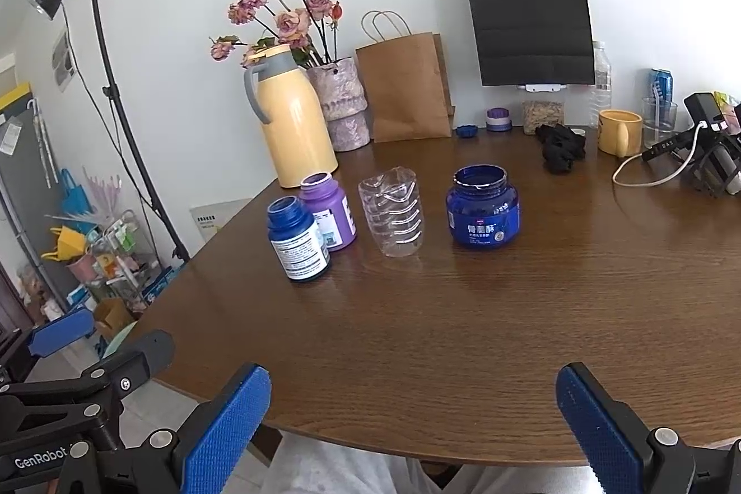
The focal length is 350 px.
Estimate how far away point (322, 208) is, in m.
0.42
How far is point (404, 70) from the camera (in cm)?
72.7
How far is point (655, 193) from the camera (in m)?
0.45
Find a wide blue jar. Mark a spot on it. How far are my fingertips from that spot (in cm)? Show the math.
Where the fingertips would meet: pixel (418, 357), depth ≈ 12.9 cm
Wide blue jar: pixel (482, 200), depth ≈ 37.0 cm
Forward = object depth - fingertip depth = 37.0 - 12.9 = 24.1 cm
Right of the fingertips ≈ 7.3 cm
Down from the fingertips ≈ -10.4 cm
Total distance = sqrt(forward^2 + right^2 + down^2) = sqrt(24.1^2 + 7.3^2 + (-10.4)^2) = 27.2 cm
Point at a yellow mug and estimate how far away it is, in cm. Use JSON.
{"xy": [619, 127], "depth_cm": 52.2}
